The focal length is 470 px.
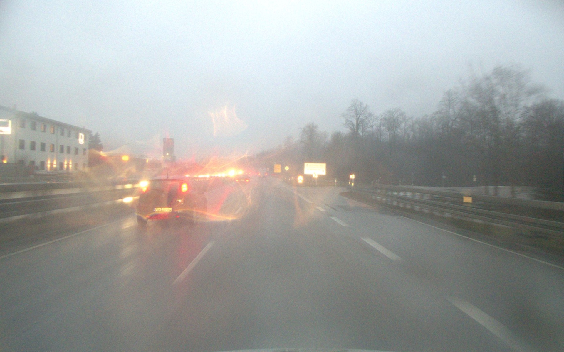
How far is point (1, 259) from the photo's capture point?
871cm

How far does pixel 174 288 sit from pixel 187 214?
20.6 ft

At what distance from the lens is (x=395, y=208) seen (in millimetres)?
23415

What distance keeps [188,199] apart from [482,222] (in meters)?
9.20

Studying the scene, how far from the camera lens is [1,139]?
66181 millimetres

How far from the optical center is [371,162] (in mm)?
71446

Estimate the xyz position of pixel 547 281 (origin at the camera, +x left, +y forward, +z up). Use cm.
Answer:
(-412, 747, -162)

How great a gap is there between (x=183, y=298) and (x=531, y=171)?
22872 millimetres

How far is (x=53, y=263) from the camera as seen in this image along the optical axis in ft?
27.8

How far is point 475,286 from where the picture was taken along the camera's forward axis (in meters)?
6.95

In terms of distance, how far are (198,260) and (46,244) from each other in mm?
4067

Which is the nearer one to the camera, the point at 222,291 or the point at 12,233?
the point at 222,291

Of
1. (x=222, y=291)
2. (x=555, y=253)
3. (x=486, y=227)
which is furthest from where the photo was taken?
(x=486, y=227)

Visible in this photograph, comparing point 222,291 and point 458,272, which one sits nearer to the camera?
point 222,291

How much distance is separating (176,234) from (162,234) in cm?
34

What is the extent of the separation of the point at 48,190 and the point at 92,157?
4350cm

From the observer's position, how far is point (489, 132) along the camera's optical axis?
3354cm

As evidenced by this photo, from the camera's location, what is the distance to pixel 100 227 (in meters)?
11.9

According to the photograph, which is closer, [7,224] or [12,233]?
[12,233]

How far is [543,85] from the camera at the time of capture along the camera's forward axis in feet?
120

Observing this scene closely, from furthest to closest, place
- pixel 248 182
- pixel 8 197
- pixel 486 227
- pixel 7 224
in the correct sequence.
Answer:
pixel 248 182 → pixel 486 227 → pixel 7 224 → pixel 8 197

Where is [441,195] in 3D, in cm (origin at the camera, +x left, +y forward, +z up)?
(-515, 1579, -72)

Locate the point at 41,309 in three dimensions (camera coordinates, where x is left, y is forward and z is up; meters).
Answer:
(2.74, 5.29, -1.45)
